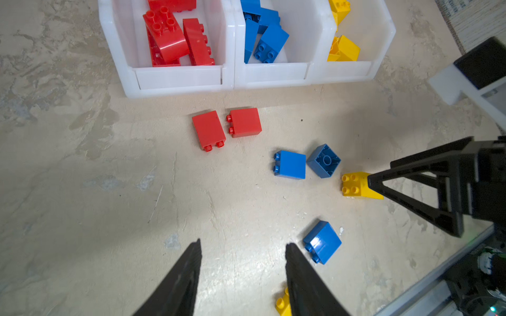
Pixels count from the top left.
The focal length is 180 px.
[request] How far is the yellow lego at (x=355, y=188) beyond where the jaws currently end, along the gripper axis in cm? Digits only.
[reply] 13.5
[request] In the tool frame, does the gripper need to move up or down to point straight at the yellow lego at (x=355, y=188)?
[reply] down
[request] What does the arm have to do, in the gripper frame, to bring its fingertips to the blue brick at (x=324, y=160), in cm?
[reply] 11.9 right, then 3.7 down, then 16.2 forward
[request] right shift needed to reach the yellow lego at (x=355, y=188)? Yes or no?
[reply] yes
